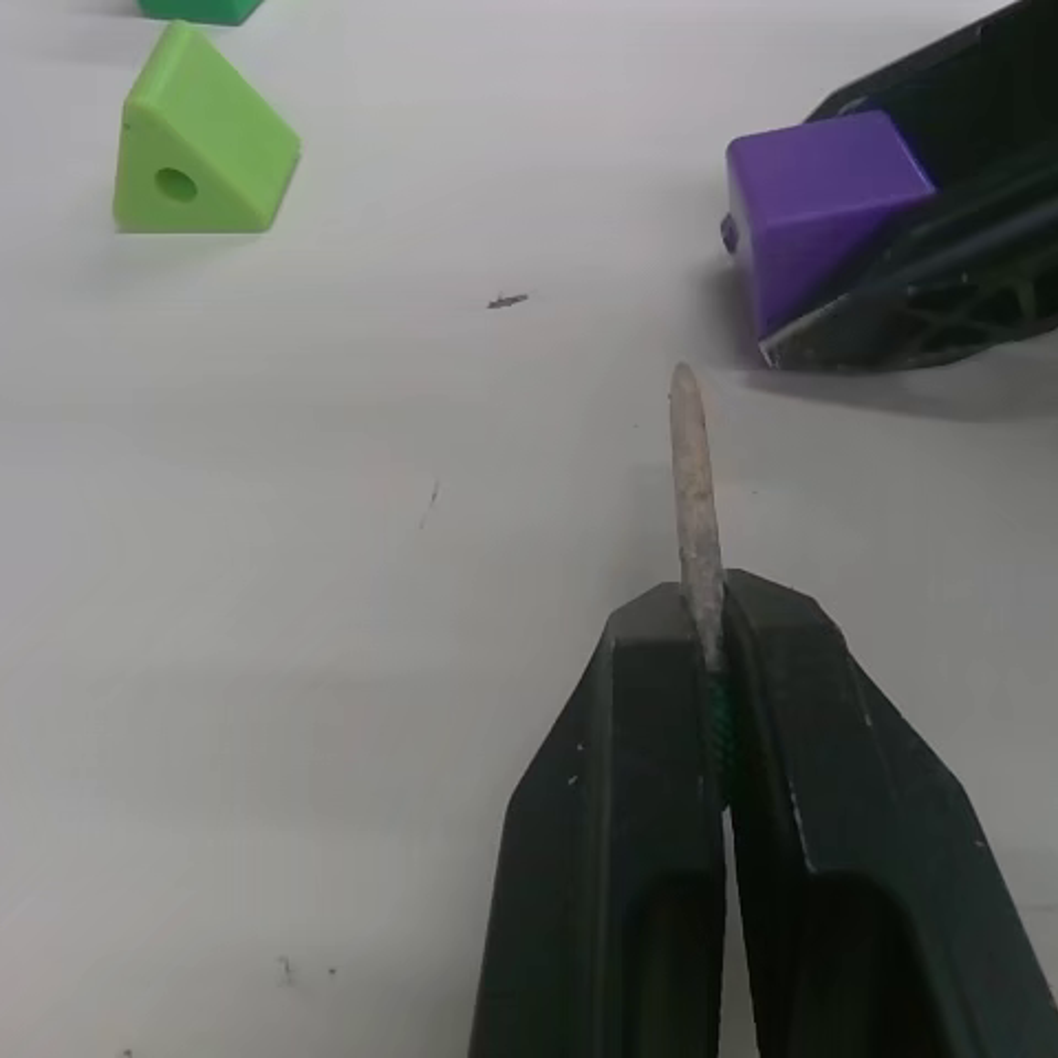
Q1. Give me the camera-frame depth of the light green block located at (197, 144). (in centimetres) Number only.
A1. 16.4

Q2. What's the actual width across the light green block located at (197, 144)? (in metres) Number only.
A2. 0.037

